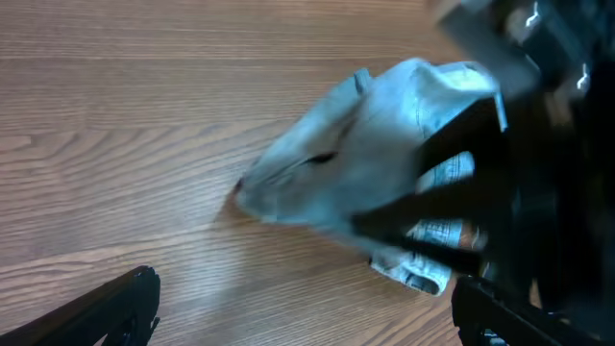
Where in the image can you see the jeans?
(356, 144)

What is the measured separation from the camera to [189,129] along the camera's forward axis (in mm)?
368

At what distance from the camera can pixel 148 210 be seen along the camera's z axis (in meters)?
0.327

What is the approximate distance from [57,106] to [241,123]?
19.3cm

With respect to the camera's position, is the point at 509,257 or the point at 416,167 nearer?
the point at 509,257

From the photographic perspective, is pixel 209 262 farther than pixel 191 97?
No

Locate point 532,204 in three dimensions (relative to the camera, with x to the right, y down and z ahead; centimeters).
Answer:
(7.1, 1.0, 9.9)

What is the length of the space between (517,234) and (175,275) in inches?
12.28

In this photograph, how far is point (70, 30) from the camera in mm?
350

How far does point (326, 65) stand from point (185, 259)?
1.081ft

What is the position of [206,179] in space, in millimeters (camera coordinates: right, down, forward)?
(-118, 6, 358)

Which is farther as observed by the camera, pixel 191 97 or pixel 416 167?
pixel 191 97

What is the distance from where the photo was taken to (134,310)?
0.271 ft

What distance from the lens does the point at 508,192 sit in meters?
0.099

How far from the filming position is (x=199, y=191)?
13.85 inches

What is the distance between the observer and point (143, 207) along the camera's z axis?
32.7cm

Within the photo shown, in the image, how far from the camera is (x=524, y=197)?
3.85 inches

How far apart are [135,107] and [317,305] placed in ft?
1.015
